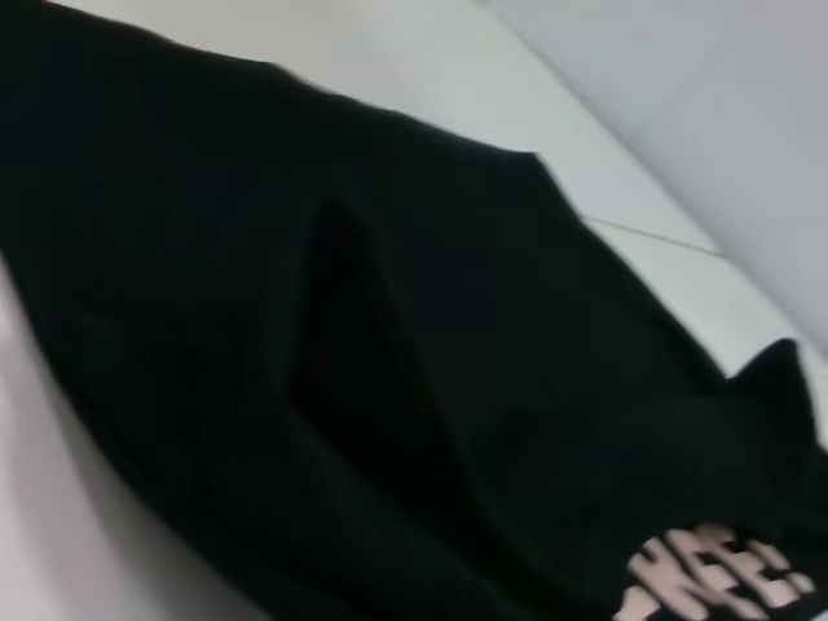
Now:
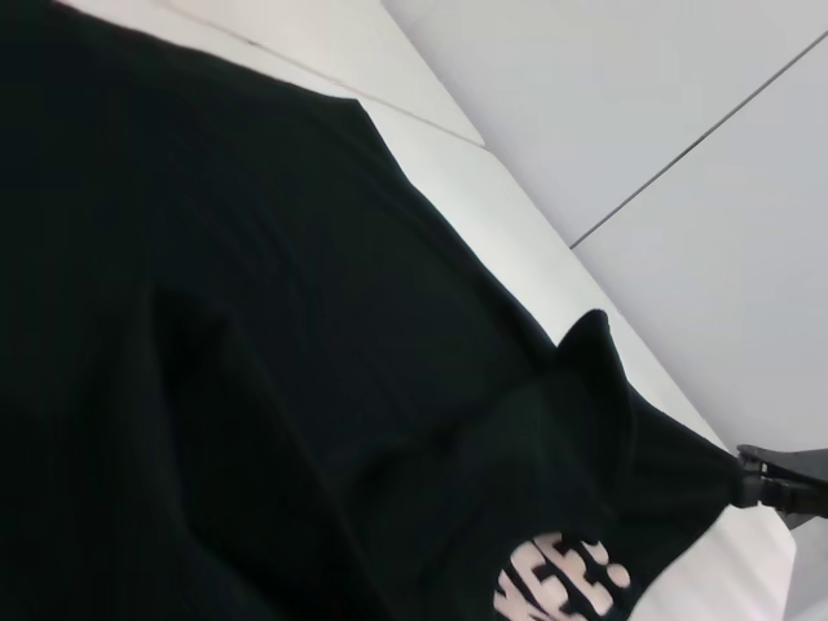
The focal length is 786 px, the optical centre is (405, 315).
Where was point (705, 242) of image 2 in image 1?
out of view
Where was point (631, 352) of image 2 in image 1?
out of view
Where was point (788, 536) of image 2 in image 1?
out of view
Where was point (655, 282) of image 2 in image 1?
out of view
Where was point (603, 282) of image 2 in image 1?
out of view
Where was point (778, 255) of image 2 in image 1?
out of view
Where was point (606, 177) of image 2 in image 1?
out of view
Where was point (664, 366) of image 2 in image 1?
out of view
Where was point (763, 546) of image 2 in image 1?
out of view
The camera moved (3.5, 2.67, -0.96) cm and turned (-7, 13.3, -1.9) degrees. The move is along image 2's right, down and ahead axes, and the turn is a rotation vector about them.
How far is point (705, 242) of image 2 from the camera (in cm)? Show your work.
In image 1: out of view, so can't triangulate
Estimated depth: about 95.4 cm
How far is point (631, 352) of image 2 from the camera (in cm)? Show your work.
In image 1: out of view, so can't triangulate
Estimated depth: about 88.8 cm
